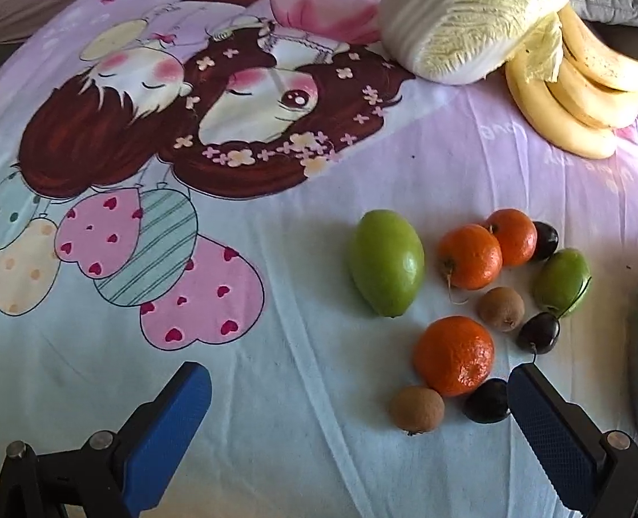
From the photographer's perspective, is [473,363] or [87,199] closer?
[473,363]

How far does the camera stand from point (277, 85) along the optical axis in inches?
9.30

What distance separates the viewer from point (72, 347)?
154mm

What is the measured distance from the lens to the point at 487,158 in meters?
0.231

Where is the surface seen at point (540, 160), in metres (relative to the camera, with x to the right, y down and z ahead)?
(0.184, -0.085, 0.243)

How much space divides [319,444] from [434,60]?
27.1 centimetres

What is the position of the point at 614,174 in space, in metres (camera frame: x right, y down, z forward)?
(0.299, -0.091, 0.256)

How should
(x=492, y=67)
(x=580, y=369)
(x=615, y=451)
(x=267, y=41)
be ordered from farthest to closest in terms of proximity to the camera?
1. (x=267, y=41)
2. (x=492, y=67)
3. (x=580, y=369)
4. (x=615, y=451)

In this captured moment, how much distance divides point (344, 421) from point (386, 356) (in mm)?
40

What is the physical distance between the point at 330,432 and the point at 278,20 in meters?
0.327

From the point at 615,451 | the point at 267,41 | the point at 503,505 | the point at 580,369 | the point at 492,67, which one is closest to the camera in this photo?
the point at 615,451

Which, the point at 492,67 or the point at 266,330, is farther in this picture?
the point at 492,67

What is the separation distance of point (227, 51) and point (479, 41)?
192 mm

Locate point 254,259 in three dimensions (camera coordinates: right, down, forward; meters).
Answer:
(-0.035, 0.000, 0.185)

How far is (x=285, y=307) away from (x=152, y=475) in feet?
0.380

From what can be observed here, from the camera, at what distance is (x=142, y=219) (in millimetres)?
186

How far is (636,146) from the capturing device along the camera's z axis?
0.946ft

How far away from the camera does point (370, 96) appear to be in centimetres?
24.3

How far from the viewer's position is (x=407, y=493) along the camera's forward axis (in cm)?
14.4

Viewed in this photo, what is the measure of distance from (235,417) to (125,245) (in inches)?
4.41

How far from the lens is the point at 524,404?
88mm

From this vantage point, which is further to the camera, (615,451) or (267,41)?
(267,41)

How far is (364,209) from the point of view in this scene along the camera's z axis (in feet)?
0.670
